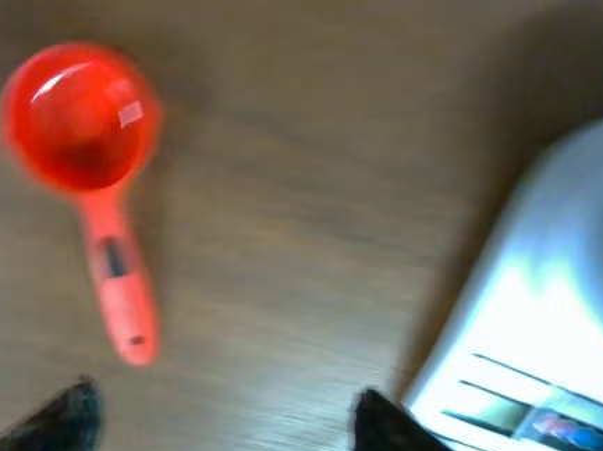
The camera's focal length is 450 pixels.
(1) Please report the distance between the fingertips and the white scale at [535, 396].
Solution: 9.8 in
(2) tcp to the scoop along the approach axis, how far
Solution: 5.6 in
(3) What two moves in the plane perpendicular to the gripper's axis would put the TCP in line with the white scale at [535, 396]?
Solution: 7.0 in right and 4.7 in down
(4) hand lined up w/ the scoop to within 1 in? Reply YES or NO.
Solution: NO
